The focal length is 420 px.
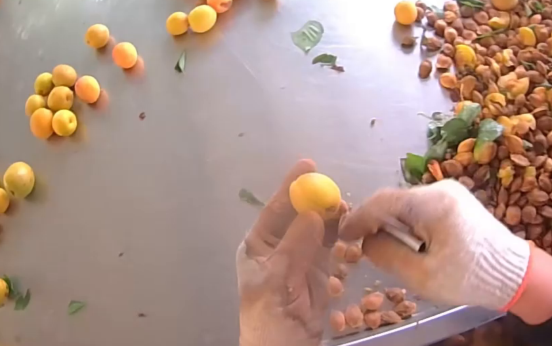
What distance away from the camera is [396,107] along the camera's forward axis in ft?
1.674

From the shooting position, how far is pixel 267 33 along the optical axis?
576 millimetres

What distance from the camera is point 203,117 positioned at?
1.817 ft

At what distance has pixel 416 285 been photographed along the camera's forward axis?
26.0 cm

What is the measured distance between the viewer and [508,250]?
241mm

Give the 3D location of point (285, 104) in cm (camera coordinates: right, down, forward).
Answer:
(1.2, -8.9, 53.8)

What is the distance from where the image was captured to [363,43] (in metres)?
0.544

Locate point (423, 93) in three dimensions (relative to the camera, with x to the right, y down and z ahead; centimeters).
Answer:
(19.2, -10.2, 51.3)

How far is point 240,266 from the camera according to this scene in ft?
0.994

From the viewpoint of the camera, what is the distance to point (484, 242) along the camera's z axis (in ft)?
0.786

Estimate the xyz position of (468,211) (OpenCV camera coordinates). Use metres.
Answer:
(0.124, 0.027, 0.251)

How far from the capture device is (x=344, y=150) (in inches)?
19.88
